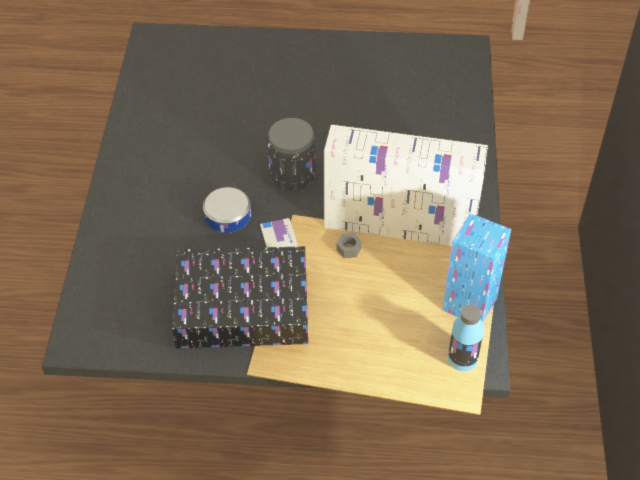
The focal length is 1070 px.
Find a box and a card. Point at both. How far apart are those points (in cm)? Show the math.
Box: at (240, 297), depth: about 176.2 cm
Card: at (279, 233), depth: about 192.1 cm
Gap in the image plane: about 12.1 cm
Depth gap = 192.1 - 176.2 = 15.9 cm
Total distance = sqrt(gap in the image plane^2 + depth gap^2) = sqrt(12.1^2 + 15.9^2) = 20.0 cm
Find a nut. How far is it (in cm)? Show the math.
Location: (348, 240)
Edge pixels: (336, 245), (361, 245)
Size in the image = 361 - 336 = 25 px
Physical size: about 4.4 cm
Depth = focal length * physical size / size in the image = 1070 * 4.4 / 25 = 188.3 cm
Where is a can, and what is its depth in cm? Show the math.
Location: (227, 210)
Edge pixels: (203, 210), (250, 210)
Size in the image = 250 - 203 = 47 px
Physical size: about 8.4 cm
Depth = focal length * physical size / size in the image = 1070 * 8.4 / 47 = 191.2 cm
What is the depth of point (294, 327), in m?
1.732
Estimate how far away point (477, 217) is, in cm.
169.8
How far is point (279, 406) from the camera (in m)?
2.412
